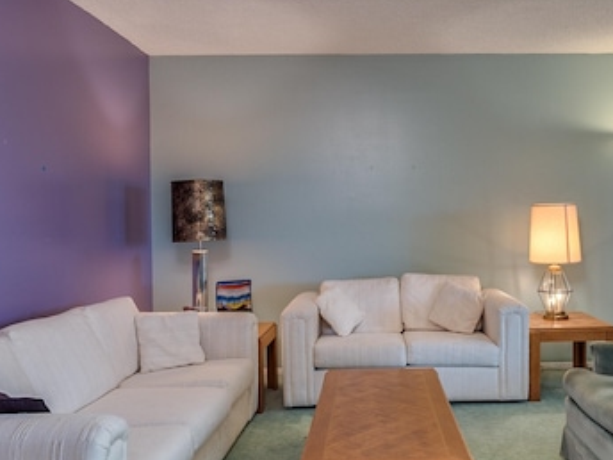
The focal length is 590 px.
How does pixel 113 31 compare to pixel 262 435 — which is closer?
pixel 262 435

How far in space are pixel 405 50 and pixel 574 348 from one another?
2.68 metres

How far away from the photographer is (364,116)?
15.7 ft

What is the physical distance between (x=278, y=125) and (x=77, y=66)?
157 centimetres

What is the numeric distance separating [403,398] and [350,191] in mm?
2356

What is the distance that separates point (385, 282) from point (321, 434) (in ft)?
7.32

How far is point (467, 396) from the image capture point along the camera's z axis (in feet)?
12.7

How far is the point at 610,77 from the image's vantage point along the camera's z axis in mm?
4537

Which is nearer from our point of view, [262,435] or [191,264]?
[262,435]

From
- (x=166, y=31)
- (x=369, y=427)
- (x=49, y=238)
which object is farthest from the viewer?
(x=166, y=31)

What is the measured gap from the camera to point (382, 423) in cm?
244

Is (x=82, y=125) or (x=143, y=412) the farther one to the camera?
(x=82, y=125)

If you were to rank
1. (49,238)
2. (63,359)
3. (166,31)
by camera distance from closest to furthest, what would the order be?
(63,359) → (49,238) → (166,31)

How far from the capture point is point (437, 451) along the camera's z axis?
2.11 m

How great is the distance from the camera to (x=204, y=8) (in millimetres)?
3749

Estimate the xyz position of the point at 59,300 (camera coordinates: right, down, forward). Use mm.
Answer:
(-1363, 392, 3592)

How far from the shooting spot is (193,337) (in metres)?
3.66

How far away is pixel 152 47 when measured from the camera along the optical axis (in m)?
4.72

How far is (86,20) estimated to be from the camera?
3.92 metres

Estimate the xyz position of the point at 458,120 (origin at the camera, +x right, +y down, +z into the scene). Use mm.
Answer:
(1258, -904, 4692)

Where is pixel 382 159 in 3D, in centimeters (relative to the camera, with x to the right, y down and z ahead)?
(63, -58, 479)

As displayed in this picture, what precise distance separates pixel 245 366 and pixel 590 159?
320 centimetres

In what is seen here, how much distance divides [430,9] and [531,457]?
2701 millimetres
